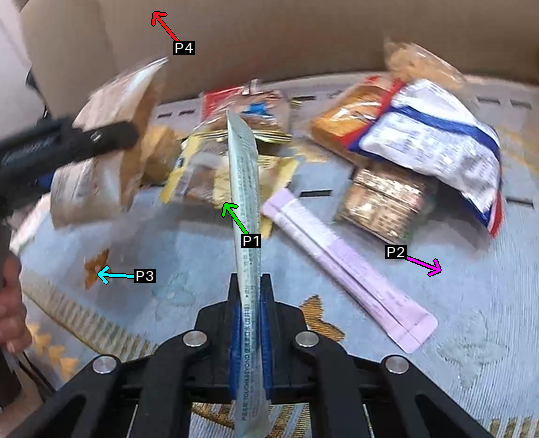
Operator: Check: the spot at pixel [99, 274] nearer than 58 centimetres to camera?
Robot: Yes
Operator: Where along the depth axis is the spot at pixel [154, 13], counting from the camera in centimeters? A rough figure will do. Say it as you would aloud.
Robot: Twenty-six centimetres
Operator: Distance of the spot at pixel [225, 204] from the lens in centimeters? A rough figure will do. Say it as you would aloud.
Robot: Twenty centimetres
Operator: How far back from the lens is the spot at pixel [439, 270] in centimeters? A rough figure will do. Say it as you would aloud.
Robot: Fifteen centimetres
